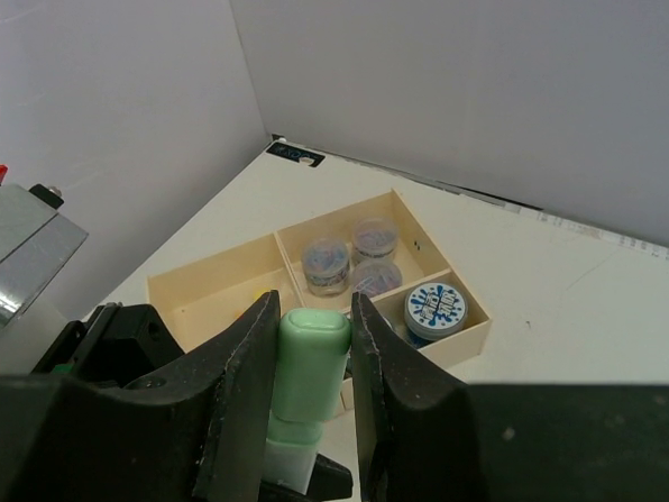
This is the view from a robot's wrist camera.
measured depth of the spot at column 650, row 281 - 52.8 centimeters
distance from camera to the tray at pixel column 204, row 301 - 57.7 centimeters
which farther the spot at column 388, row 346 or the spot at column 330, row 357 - the spot at column 330, row 357
